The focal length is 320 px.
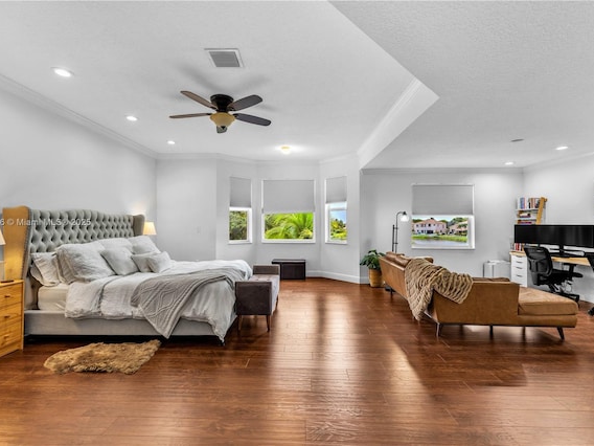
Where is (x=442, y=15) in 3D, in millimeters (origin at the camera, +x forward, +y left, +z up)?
(1884, -858, 1222)

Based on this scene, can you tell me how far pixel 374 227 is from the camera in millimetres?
7151

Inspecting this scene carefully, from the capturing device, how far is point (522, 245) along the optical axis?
21.4ft

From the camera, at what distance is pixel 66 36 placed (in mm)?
2547

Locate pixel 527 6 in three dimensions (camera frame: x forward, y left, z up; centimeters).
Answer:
(181, -130, 122)

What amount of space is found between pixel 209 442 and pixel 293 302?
337 centimetres

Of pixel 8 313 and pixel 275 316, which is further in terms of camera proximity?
pixel 275 316

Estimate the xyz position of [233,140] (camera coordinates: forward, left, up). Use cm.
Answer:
(575, 115, 149)

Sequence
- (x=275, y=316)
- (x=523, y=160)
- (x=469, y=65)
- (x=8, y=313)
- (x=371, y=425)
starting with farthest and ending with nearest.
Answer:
(x=523, y=160) → (x=275, y=316) → (x=8, y=313) → (x=469, y=65) → (x=371, y=425)

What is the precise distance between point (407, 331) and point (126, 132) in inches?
203

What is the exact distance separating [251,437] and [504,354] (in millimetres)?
2678

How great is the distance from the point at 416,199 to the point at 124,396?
6.52m

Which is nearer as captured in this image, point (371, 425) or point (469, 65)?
point (371, 425)

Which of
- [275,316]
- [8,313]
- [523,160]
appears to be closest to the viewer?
[8,313]

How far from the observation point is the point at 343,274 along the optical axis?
23.7ft

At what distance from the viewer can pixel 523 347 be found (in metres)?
3.41

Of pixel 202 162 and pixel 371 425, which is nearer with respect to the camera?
pixel 371 425

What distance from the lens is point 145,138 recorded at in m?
5.56

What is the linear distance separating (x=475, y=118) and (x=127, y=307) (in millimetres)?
4444

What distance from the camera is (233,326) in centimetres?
404

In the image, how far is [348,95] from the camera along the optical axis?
3762 mm

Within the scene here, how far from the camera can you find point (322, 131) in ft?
17.0

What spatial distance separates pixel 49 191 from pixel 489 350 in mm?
5432
